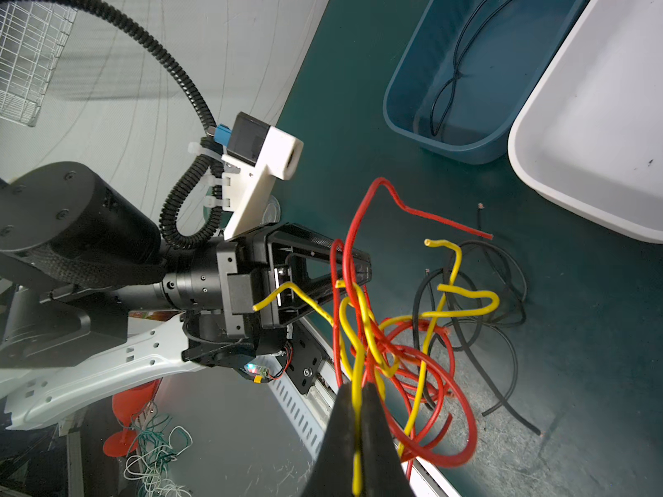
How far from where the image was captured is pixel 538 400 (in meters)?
0.244

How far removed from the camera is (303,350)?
43.9 centimetres

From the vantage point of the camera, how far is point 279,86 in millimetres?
624

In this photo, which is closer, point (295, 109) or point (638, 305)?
point (638, 305)

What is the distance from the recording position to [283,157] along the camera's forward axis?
20.6 centimetres

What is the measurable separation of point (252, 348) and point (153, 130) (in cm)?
41.5

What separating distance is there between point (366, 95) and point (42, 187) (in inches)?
16.27

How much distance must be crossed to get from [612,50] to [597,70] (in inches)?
0.79

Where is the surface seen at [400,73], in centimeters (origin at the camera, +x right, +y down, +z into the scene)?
(8.6, -20.4, 33.5)

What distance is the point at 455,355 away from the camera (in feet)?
0.981

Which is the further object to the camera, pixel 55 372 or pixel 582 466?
pixel 55 372

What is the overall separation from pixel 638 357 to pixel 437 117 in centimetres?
30.7

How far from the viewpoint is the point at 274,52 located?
0.590 metres

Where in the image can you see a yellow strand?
[357, 465]

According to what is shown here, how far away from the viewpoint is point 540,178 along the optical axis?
23.1 cm

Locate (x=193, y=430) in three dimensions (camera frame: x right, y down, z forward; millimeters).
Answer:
(-277, 349, 613)

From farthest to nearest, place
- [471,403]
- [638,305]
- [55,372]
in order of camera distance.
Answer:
[55,372]
[471,403]
[638,305]

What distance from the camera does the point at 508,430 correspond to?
25.6 centimetres
